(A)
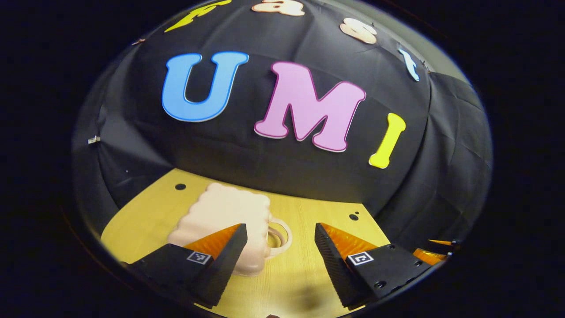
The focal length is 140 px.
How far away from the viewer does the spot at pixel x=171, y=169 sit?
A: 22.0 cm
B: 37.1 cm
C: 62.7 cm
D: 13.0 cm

C

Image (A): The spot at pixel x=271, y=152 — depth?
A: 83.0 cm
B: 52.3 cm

B

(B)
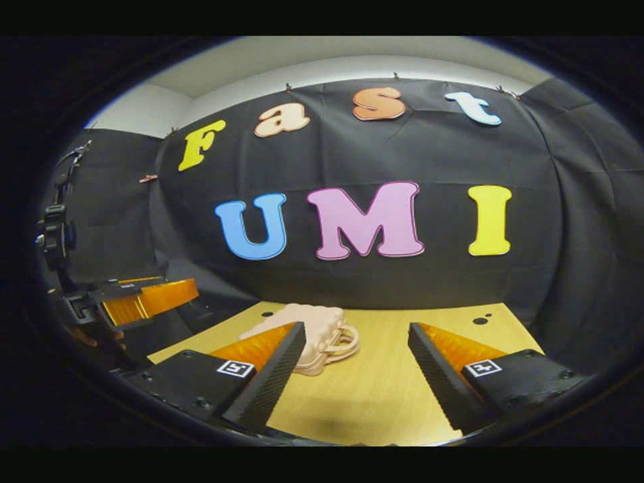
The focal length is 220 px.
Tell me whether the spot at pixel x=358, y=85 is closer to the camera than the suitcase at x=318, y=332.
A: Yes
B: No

B

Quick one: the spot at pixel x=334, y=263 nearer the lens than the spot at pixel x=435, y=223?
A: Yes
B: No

B

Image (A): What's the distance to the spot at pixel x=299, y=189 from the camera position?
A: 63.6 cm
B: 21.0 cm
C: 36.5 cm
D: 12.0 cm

A

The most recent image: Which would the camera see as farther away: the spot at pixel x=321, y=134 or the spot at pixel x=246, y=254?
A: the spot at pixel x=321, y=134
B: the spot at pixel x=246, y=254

B

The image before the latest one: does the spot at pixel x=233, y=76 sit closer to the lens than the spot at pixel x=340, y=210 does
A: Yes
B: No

A

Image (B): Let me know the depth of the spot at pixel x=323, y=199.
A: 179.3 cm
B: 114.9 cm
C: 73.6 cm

C

